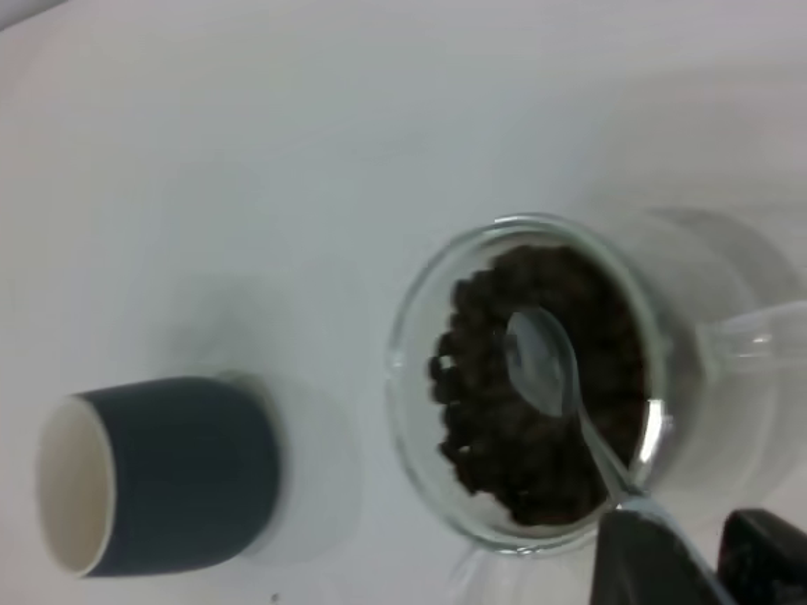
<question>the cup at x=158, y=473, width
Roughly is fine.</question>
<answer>114 millimetres or so.</answer>
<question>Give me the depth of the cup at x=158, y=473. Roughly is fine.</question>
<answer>About 362 millimetres.</answer>
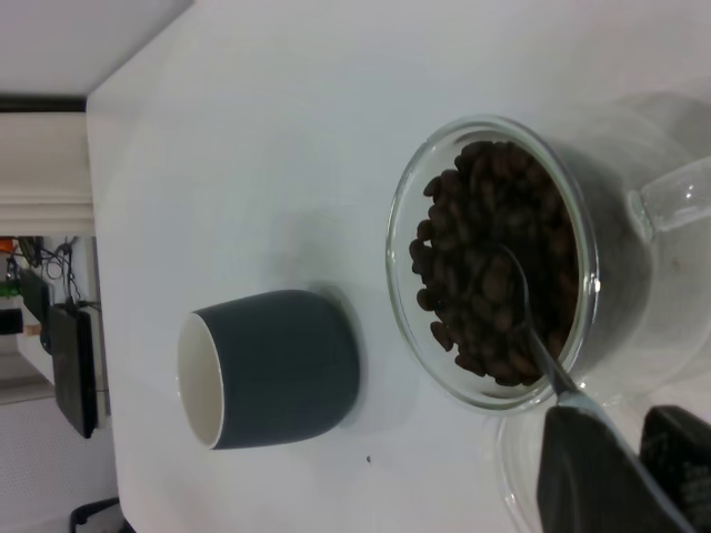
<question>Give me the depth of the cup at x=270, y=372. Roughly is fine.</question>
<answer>About 369 millimetres.</answer>
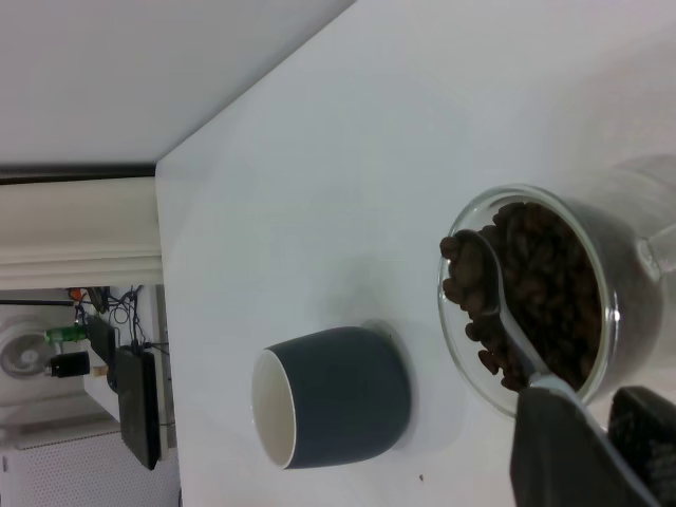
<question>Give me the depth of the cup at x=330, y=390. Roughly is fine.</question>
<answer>About 404 millimetres.</answer>
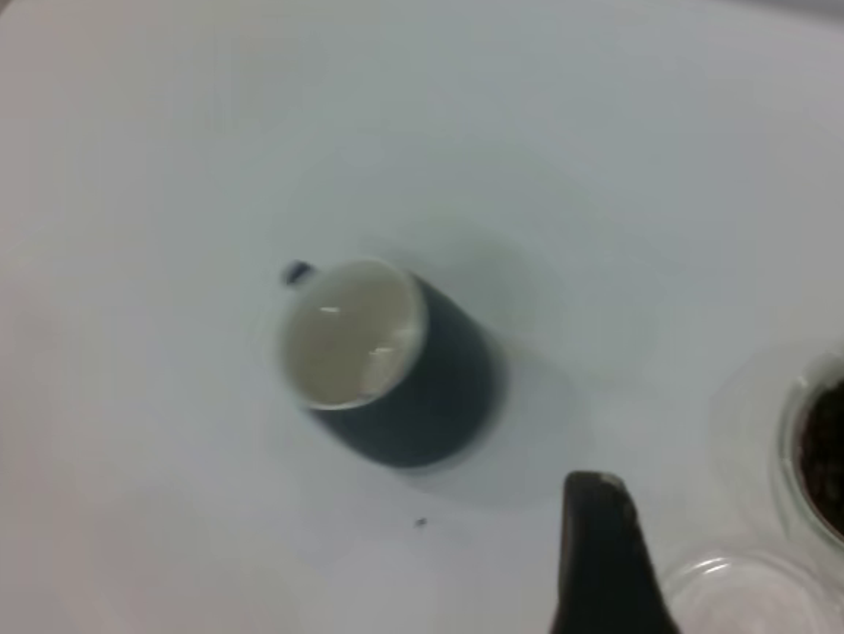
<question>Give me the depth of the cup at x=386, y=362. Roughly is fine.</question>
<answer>About 393 millimetres.</answer>
